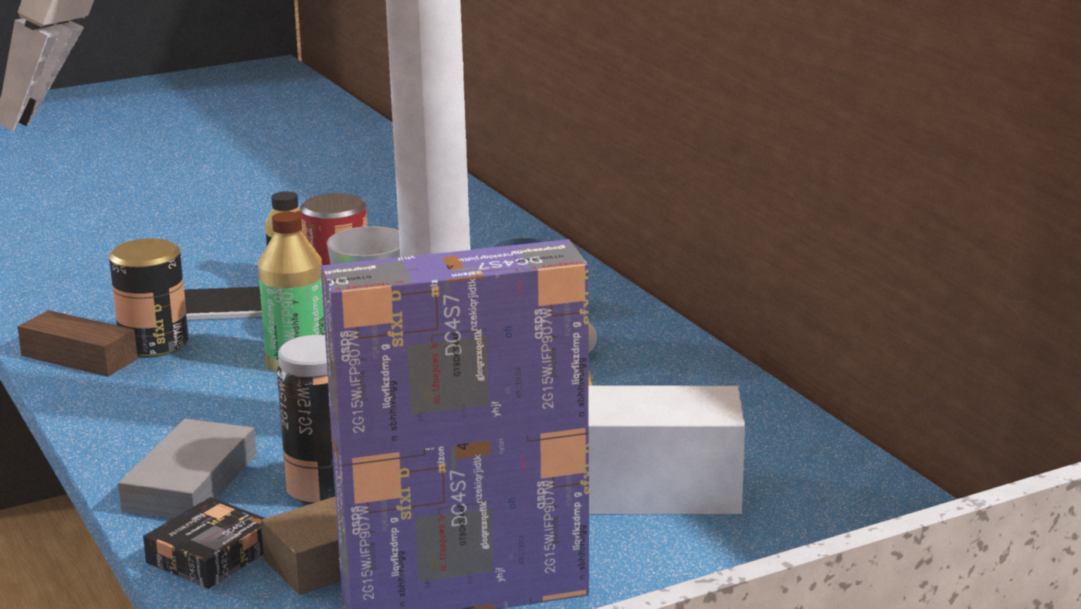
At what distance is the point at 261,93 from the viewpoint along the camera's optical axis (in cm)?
282.9

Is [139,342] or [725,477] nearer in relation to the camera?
[725,477]

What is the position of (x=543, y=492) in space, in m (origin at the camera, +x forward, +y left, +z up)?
(1.457, -0.003, -0.150)

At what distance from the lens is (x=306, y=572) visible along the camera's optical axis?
150.7 centimetres

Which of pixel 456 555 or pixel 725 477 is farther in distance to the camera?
pixel 725 477

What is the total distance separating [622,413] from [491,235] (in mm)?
687

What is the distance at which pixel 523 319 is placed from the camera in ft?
4.570

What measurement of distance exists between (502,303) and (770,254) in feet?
1.879

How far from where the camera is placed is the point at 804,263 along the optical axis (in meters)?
1.835

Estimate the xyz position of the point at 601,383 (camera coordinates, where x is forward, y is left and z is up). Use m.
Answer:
(1.872, -0.063, -0.081)

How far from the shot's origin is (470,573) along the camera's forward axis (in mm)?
1468

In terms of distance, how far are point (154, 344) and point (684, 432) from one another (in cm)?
63.9

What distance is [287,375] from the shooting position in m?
1.605

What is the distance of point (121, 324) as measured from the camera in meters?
1.938

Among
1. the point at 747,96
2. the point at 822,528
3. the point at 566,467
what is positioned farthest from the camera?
the point at 747,96

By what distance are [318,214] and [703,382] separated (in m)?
0.476

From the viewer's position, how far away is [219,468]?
1.661 metres
